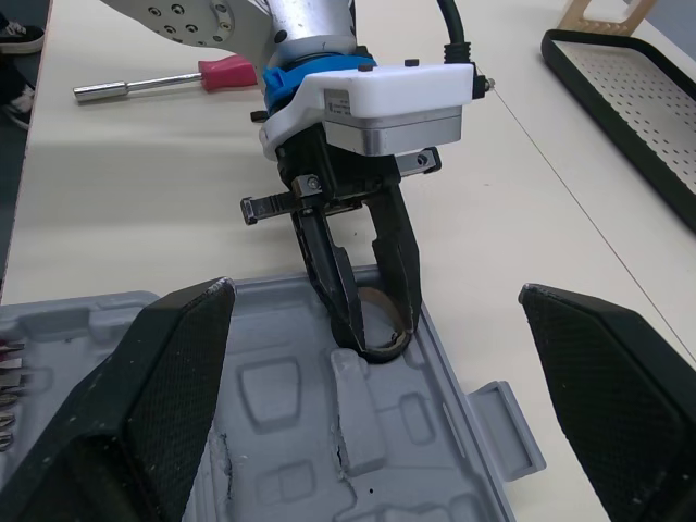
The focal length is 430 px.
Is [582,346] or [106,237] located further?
[106,237]

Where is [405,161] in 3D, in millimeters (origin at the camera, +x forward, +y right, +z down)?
(209, 28, -50)

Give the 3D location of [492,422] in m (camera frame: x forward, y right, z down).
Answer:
(0.192, 0.066, 0.072)

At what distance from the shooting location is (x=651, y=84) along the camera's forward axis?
47.6 cm

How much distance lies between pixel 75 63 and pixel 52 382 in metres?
0.252

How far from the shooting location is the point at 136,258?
0.766 ft

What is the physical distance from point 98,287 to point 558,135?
1.321 feet

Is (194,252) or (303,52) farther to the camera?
(194,252)

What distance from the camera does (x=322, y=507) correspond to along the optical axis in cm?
17.8

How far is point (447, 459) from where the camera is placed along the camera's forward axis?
0.645 ft

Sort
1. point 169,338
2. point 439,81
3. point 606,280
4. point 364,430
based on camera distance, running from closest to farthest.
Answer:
point 169,338
point 439,81
point 364,430
point 606,280

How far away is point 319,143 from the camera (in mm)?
186

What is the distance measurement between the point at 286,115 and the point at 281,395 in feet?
0.417

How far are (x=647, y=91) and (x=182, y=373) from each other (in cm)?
57.1

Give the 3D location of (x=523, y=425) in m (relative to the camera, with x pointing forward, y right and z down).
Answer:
(0.185, 0.078, 0.071)

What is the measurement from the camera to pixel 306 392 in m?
0.203

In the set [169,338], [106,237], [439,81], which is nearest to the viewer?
[169,338]

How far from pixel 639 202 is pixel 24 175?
0.463 meters

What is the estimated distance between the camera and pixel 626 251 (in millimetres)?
326

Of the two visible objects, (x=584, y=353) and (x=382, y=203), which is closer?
(x=584, y=353)

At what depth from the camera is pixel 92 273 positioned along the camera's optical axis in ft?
0.732

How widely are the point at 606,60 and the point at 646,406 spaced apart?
1.840 ft

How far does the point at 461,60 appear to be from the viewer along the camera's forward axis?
0.158 metres
